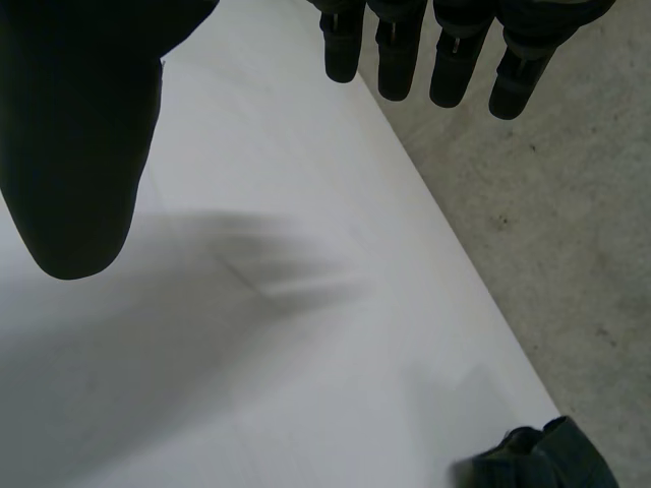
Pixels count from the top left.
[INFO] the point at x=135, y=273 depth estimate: 7 in
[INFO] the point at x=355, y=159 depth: 19 in
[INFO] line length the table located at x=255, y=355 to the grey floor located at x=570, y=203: 22 in
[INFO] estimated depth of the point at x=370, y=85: 30 in
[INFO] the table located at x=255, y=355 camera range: 8 in
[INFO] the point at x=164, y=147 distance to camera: 10 in
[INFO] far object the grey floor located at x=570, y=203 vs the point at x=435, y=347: the grey floor located at x=570, y=203
